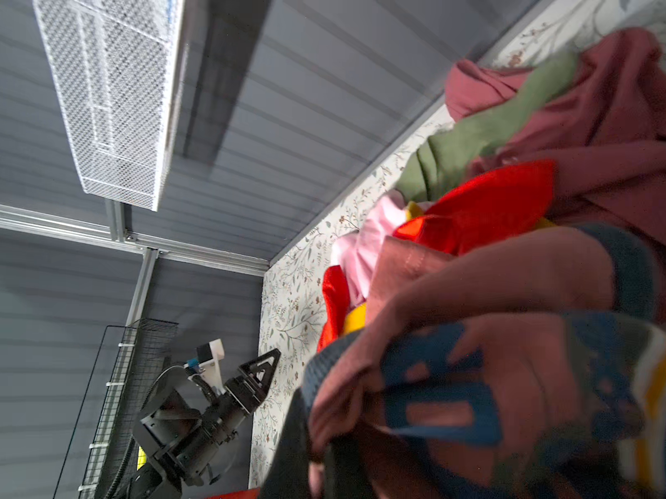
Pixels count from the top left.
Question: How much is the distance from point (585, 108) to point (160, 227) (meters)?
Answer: 0.904 meters.

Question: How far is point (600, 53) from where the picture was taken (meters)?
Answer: 0.244 meters.

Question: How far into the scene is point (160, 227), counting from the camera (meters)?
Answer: 0.794 meters.

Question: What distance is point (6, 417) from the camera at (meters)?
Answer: 0.587 meters.

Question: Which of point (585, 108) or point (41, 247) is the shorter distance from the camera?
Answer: Point (585, 108).

